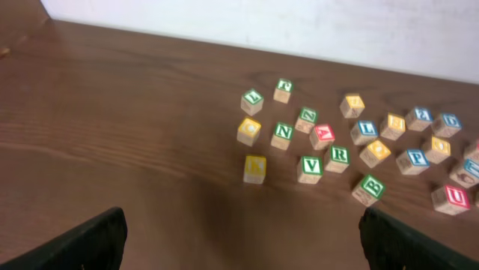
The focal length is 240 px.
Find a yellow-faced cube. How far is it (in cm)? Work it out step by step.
Position in the image: (250, 127)
Opposite edges: (243, 143), (254, 120)
Apparent size = sqrt((254 - 243)^2 + (143 - 120)^2) = 25 px
True size: about 4.2 cm
Depth = focal length * true size / apparent size = 240 * 4.2 / 25 = 40.3 cm
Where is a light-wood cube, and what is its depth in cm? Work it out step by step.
Position in the image: (450, 196)
Opposite edges: (444, 186), (455, 214)
Apparent size = sqrt((455 - 444)^2 + (214 - 186)^2) = 30 px
True size: about 4.4 cm
Depth = focal length * true size / apparent size = 240 * 4.4 / 30 = 35.2 cm
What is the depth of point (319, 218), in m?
0.354
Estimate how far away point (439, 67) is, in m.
0.555
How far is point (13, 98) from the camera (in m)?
0.439
